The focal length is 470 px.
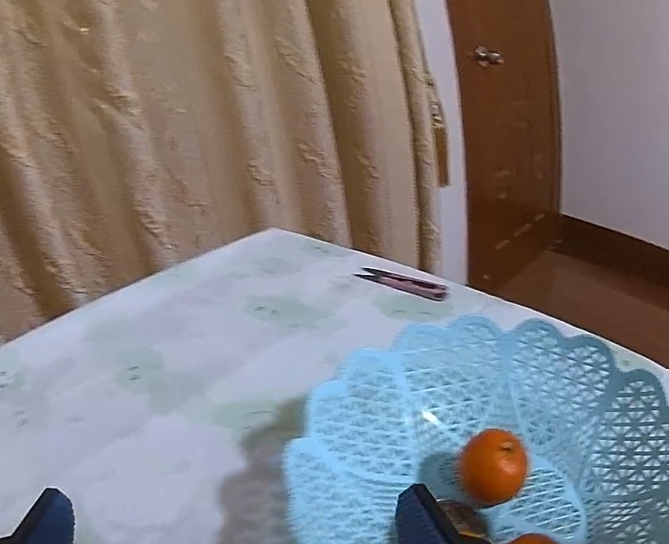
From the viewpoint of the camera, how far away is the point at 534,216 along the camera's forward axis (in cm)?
206.5

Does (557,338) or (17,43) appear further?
(17,43)

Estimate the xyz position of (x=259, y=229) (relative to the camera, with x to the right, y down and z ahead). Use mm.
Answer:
(-135, -79, 855)

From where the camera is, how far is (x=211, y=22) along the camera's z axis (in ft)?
2.266

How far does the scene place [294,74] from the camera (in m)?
0.811

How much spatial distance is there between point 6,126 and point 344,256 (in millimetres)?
442

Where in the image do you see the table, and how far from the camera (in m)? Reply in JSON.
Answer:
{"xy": [101, 410], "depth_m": 0.316}

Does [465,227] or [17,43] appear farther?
[465,227]

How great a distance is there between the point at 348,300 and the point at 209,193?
48.6cm

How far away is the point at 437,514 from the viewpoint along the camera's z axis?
0.302 ft

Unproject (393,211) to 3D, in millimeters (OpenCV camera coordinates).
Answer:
(130, -133, 1011)

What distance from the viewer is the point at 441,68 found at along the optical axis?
1306 mm

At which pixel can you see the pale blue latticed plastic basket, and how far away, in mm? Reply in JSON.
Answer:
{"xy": [613, 395], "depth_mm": 236}

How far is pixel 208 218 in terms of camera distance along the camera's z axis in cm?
83.2

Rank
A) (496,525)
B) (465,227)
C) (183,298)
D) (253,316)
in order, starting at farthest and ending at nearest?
(465,227), (183,298), (253,316), (496,525)

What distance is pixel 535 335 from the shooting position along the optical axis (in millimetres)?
272

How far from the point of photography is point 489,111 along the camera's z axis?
1570mm

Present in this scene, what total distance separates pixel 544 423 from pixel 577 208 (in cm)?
233.6

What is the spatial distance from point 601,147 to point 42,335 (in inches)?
94.98
